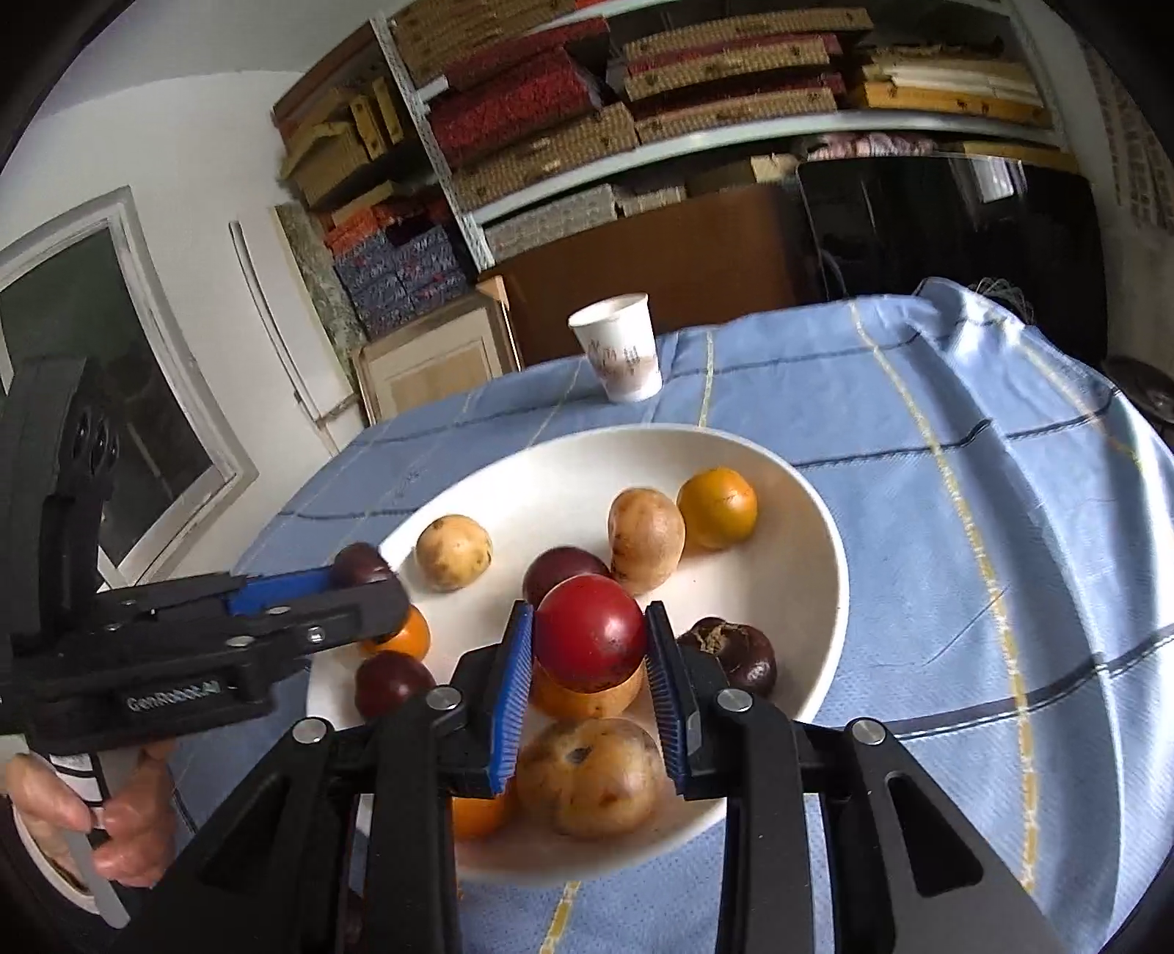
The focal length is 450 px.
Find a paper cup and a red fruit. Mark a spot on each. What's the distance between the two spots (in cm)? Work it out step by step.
Paper cup: at (613, 329), depth ≈ 36.1 cm
Red fruit: at (588, 627), depth ≈ 11.2 cm
Gap across the image ≈ 17.7 cm
Depth gap = 36.1 - 11.2 = 24.9 cm
Distance = √(gap across the image² + depth gap²) = √(17.7² + 24.9²) = 30.5 cm
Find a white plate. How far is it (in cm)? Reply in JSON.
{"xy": [784, 584], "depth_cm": 17.1}
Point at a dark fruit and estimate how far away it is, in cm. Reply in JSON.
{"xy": [743, 654], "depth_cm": 13.7}
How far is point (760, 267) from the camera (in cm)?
98.2
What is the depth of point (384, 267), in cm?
133.6
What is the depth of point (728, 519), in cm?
19.5
